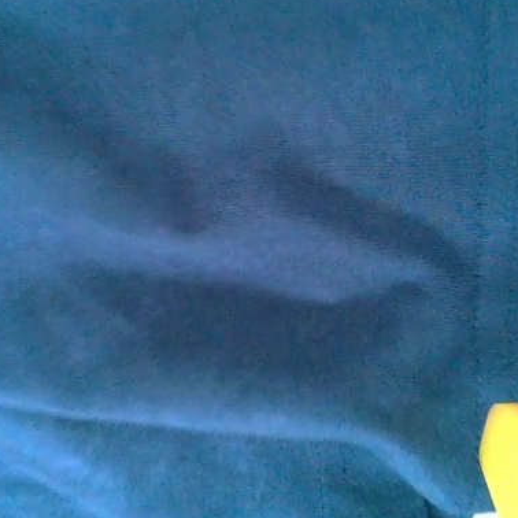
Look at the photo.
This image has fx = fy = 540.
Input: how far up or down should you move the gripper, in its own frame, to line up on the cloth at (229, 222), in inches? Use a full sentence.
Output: From the hand camera's perspective, the cloth at (229, 222) is offset from the gripper centerline by 1 in up.
